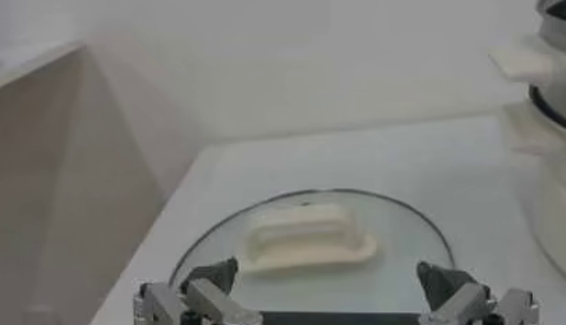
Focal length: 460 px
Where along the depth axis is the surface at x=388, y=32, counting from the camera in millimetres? 668
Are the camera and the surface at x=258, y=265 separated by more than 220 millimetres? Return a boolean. true
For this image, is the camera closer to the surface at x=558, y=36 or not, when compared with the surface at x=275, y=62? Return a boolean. true
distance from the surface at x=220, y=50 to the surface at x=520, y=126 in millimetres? 489
